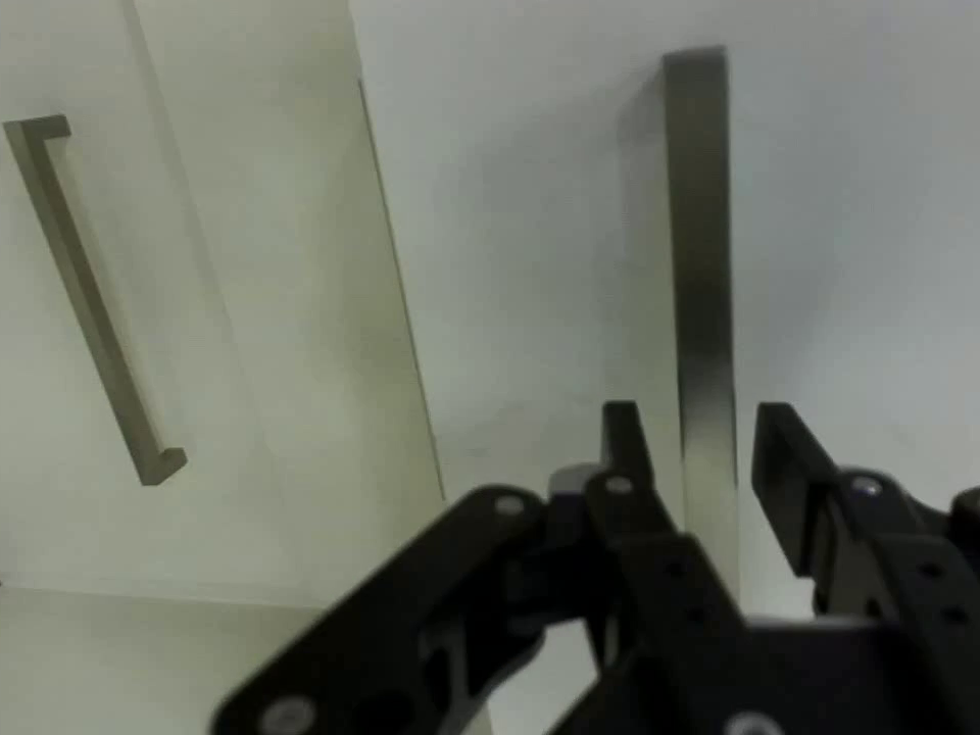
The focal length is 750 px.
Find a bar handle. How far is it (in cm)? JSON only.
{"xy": [159, 460], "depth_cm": 54.3}
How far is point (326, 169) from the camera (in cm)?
42.8
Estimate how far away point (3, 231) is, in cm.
51.1
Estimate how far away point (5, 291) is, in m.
0.530
